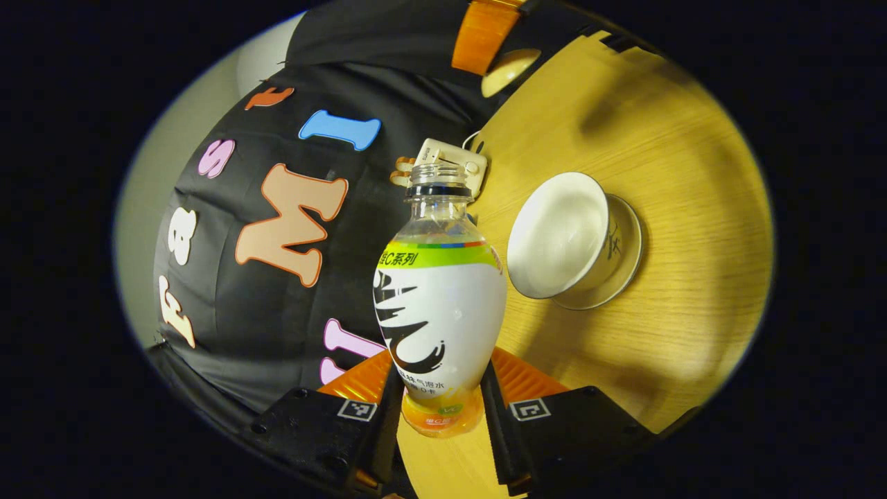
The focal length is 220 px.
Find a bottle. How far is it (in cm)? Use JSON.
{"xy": [438, 279], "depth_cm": 7.7}
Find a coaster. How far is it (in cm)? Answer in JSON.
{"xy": [586, 300], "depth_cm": 12.5}
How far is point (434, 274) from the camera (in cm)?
7.8
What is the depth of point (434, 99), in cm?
67.5
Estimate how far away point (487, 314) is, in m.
0.081
